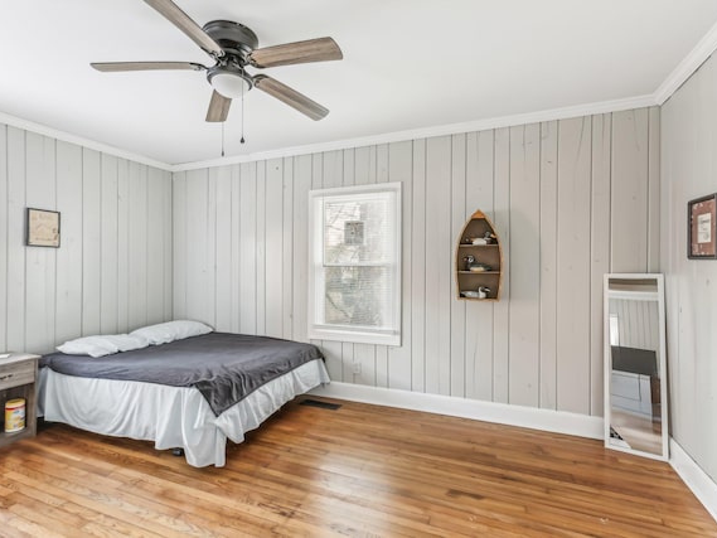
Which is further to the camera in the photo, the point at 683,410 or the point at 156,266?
the point at 156,266

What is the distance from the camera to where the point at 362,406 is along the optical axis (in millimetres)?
3789

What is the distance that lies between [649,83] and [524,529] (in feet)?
9.46

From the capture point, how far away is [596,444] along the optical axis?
3.02m

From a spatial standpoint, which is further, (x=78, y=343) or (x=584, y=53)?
(x=78, y=343)

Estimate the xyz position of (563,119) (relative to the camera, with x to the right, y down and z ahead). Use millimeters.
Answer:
(1616, -1183, 3192)

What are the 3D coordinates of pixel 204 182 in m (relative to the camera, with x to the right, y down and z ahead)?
(-1.80, -1.01, 4.63)

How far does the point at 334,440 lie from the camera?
3048 millimetres

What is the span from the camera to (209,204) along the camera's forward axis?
459 centimetres

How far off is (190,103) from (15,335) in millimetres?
2426

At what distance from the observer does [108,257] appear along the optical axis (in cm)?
408

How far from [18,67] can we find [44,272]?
71.5 inches

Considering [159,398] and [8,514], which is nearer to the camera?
[8,514]

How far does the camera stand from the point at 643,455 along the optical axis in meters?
2.82

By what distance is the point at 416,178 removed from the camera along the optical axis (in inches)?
144

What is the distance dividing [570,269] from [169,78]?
3.23 metres

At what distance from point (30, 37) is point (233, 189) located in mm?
2405

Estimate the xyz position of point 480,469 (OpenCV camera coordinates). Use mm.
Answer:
(796, 1309, 2633)

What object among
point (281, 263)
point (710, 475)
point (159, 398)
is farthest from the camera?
point (281, 263)

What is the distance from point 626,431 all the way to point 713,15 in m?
2.58

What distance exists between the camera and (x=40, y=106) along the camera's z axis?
3.03 meters

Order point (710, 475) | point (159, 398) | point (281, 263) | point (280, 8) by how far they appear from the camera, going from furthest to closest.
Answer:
point (281, 263), point (159, 398), point (710, 475), point (280, 8)

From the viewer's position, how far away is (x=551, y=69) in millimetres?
2540
